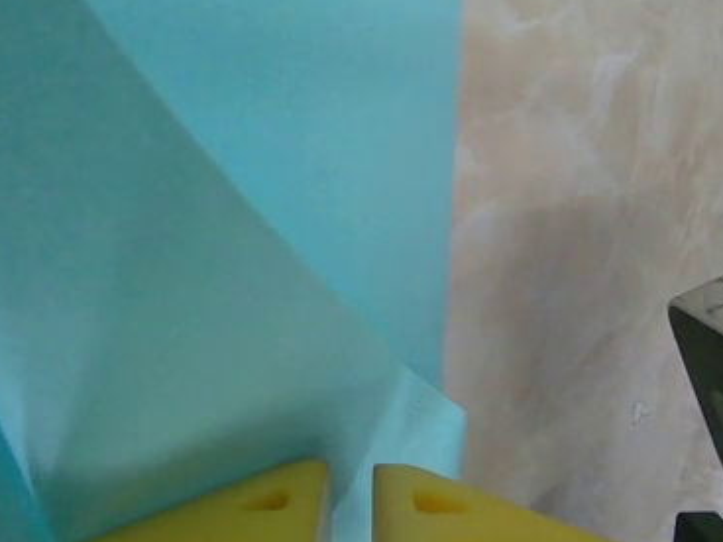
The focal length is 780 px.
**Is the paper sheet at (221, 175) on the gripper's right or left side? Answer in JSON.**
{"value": "left"}

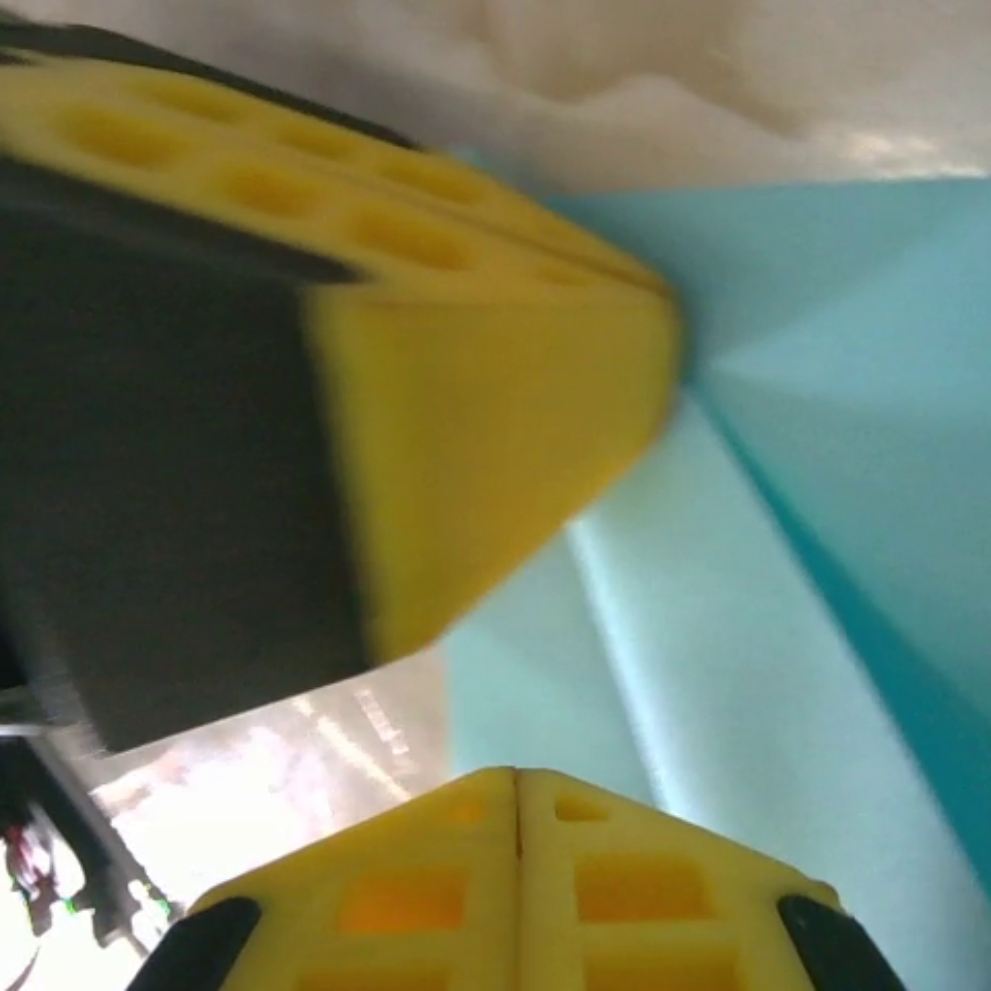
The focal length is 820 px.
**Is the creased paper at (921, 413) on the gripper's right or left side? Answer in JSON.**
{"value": "right"}

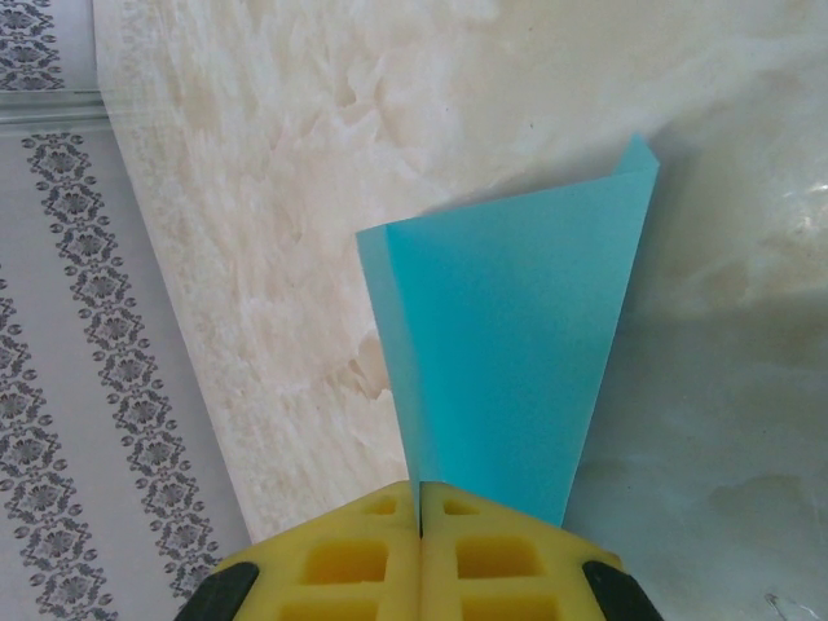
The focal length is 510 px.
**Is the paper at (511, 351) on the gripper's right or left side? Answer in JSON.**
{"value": "right"}

